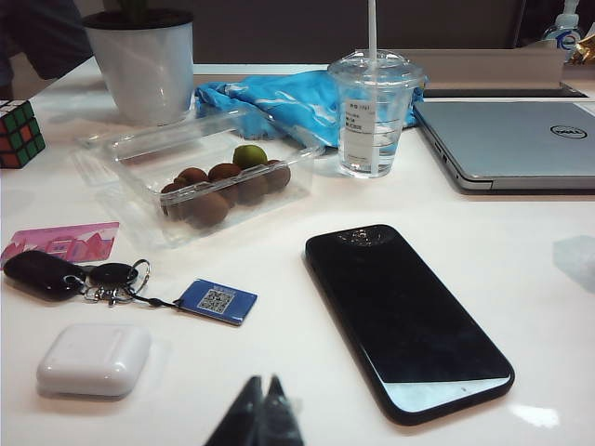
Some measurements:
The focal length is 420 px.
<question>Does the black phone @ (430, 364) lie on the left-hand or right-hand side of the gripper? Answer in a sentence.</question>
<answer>Horizontally, the black phone @ (430, 364) is offset from the gripper to the right.</answer>
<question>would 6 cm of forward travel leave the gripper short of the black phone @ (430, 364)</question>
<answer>Yep.</answer>
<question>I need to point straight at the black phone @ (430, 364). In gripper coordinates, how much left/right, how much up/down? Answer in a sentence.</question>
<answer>The in-plane displacement from the gripper axis to the black phone @ (430, 364) amounts to 8.1 cm right and 11.2 cm down.</answer>
